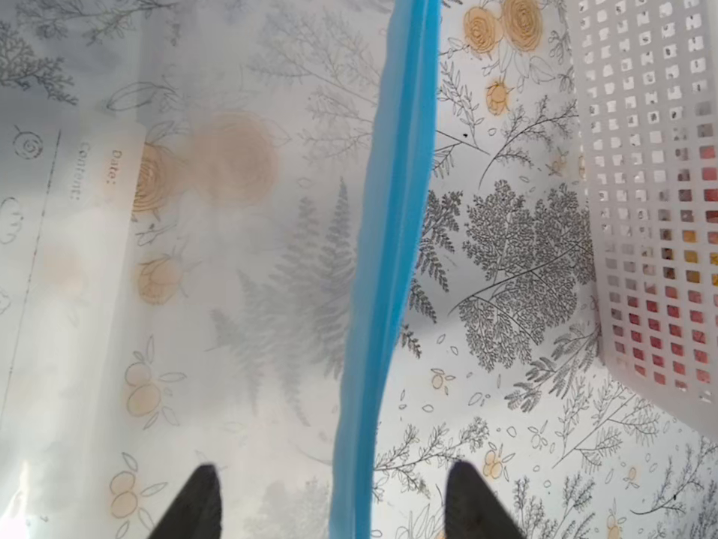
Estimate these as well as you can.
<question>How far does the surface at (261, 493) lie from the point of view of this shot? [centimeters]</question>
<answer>23.5 cm</answer>
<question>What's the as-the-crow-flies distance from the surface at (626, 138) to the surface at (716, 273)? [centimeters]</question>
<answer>8.6 cm</answer>
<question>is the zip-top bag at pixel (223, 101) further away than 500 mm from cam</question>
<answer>No</answer>
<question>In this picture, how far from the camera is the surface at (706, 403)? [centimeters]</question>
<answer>30.0 cm</answer>
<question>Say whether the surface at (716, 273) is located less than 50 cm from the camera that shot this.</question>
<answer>Yes</answer>
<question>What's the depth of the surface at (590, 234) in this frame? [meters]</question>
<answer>0.364 m</answer>
